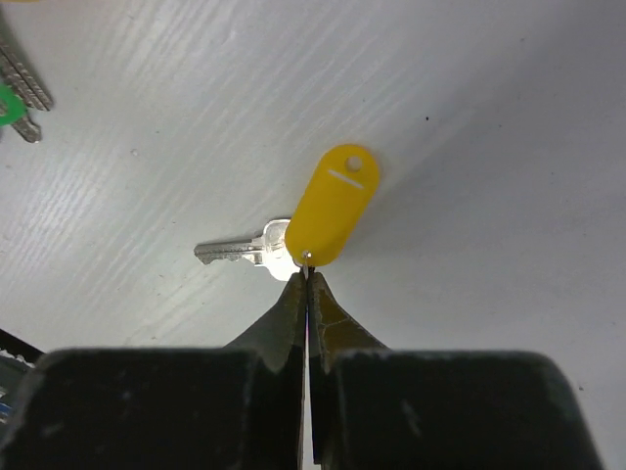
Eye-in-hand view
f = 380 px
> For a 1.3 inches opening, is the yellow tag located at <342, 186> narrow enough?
yep
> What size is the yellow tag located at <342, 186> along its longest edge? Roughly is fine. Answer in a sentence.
It comes to about 2 inches.
